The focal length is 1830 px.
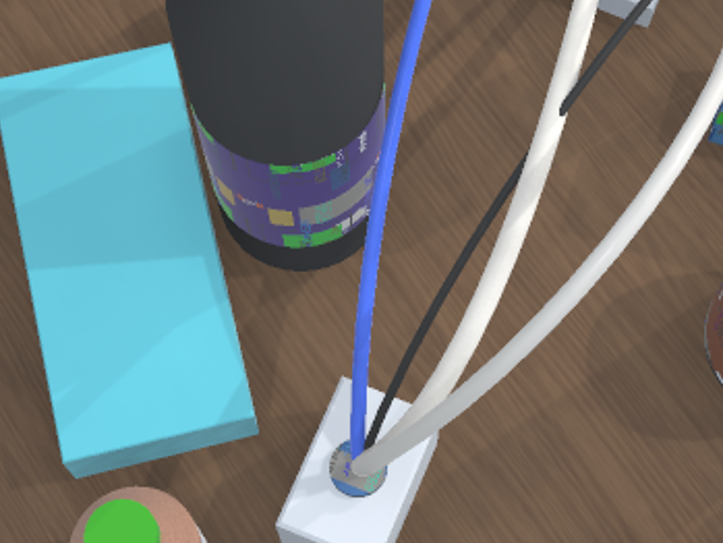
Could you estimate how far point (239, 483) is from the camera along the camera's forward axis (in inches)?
36.51

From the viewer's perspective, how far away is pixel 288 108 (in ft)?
2.46

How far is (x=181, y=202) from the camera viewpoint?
0.93 m

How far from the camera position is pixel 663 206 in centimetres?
96.7

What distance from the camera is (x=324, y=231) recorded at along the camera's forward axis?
90.4 cm

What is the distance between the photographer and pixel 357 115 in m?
0.79

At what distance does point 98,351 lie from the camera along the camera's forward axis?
35.74 inches
